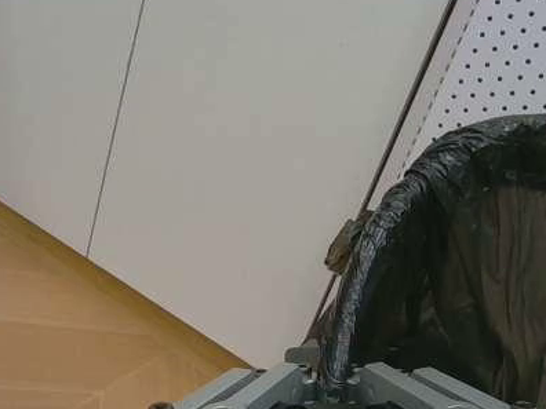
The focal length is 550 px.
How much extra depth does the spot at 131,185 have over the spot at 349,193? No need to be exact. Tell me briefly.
0.17 meters more distance.

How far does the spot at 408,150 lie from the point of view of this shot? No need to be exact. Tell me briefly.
0.61 meters.

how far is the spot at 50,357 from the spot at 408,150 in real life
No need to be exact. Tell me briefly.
Around 0.57 meters.

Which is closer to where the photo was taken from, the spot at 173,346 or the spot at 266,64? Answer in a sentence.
The spot at 266,64 sits closer.

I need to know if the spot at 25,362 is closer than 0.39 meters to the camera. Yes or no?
No.

